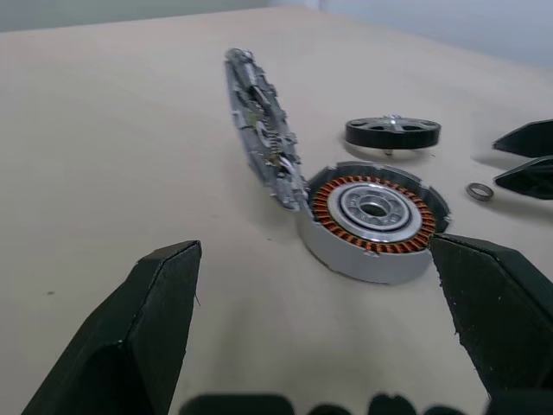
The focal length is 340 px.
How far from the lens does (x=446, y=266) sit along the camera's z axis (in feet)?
0.31

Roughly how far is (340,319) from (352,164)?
0.333ft

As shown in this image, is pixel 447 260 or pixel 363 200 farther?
pixel 363 200

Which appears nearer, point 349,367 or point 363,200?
point 349,367

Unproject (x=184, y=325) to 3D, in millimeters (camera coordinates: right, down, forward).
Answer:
(-24, 30, 88)

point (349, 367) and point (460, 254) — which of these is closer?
point (460, 254)

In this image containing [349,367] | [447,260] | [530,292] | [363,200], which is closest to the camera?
[530,292]

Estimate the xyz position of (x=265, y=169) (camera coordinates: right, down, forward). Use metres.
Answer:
(-0.006, -0.019, 0.163)

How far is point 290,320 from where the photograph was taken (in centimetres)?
15.5

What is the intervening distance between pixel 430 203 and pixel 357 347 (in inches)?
3.79

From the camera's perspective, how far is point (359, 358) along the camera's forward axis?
0.14 metres

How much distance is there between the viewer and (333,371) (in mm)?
138

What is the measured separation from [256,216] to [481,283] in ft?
0.48

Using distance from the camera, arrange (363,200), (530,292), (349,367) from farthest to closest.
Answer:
(363,200) → (349,367) → (530,292)

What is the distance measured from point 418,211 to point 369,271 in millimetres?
48

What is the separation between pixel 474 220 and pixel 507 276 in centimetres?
18.0

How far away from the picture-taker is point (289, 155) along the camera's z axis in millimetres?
170

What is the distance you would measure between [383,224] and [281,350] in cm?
8.1

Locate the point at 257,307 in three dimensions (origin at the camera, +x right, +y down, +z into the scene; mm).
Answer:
(-9, 46, 159)

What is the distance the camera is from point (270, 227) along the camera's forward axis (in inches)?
8.12

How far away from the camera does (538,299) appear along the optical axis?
0.207 feet

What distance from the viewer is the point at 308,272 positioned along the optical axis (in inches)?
7.13

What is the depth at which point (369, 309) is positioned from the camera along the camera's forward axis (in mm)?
166
